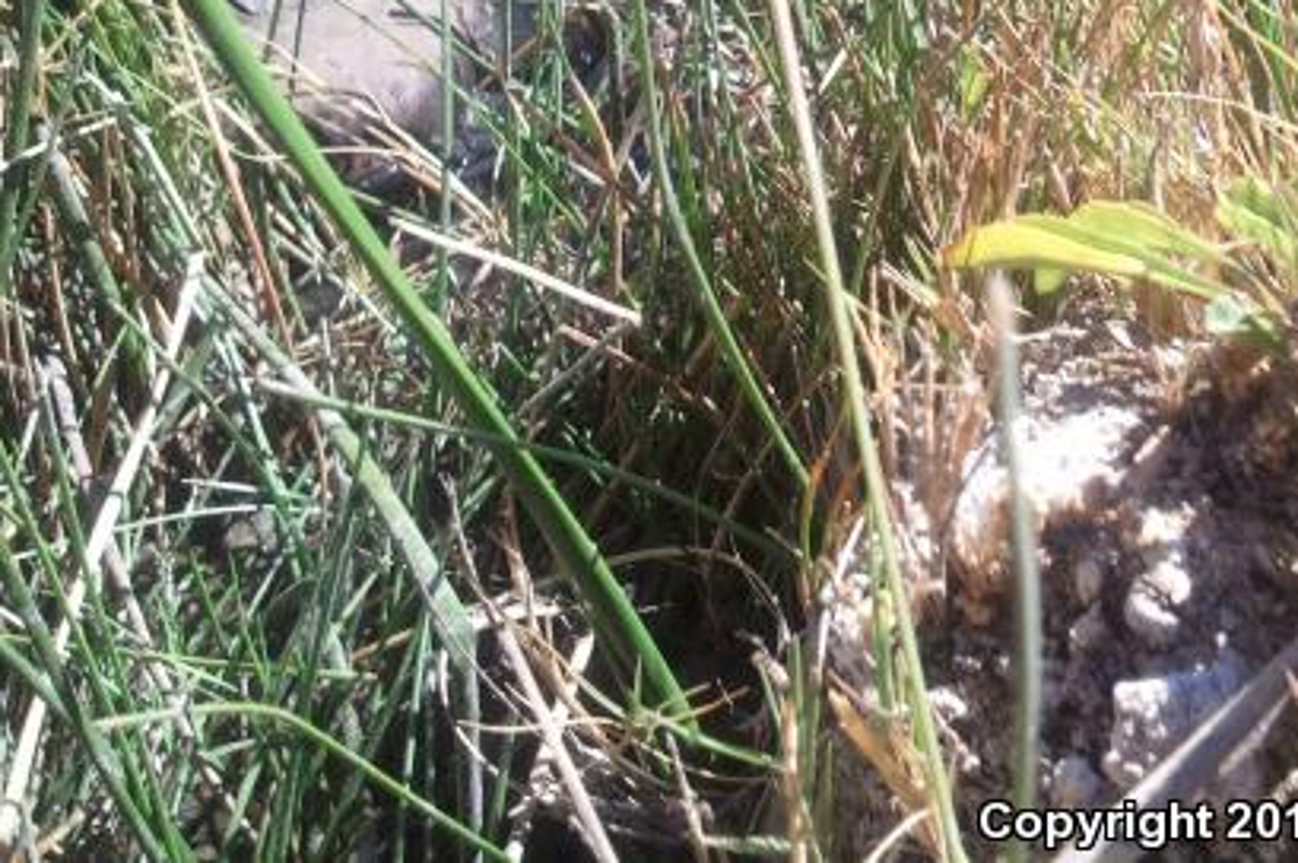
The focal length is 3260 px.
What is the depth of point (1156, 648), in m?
0.90
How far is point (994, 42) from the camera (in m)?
1.03
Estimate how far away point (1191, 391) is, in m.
0.94
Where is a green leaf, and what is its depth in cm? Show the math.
Position in the image: (1090, 249)
Edge pixels: (953, 245), (1217, 255)
Size in pixels = √((1217 − 953)² + (255 − 245)²) = 264 px
True size ≈ 7.5 cm
Distance = focal length × true size / size in pixels = 3260 × 7.5 / 264 = 92.6 cm
